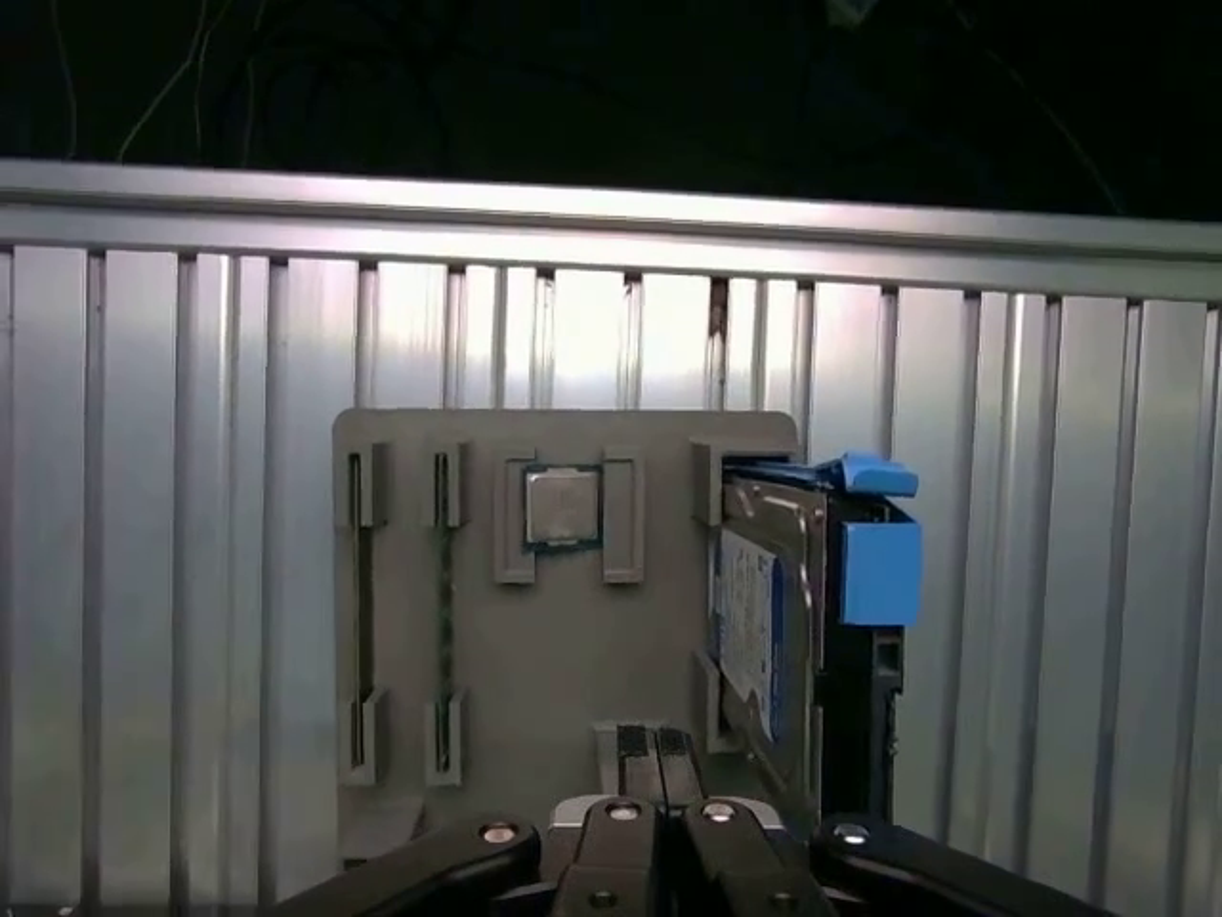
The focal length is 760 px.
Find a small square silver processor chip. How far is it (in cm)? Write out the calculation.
Position in the image: (562, 495)
Edge pixels: (562, 469), (562, 545)
Apparent span = 545 - 469 = 76 px
True span ≈ 3.4 cm
Depth = focal length * true span / apparent span = 760 * 3.4 / 76 = 34.0 cm
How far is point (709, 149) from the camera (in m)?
1.125
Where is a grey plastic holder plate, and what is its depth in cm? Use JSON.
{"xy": [575, 640], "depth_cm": 34.1}
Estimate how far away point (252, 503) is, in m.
0.342
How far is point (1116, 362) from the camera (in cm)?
35.8
